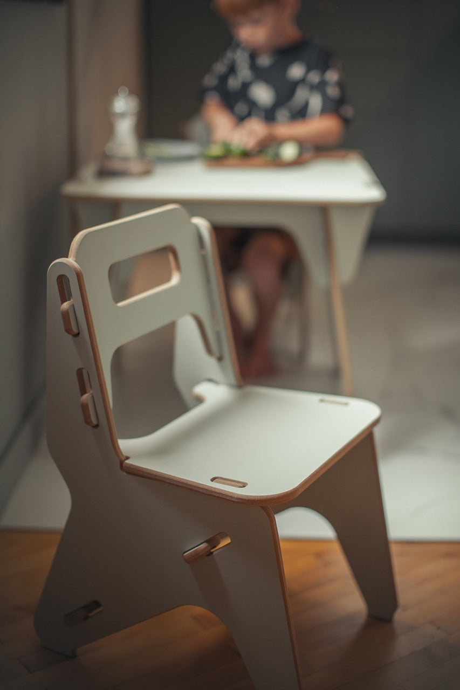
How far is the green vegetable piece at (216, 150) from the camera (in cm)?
219.5
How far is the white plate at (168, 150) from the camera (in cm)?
233.8
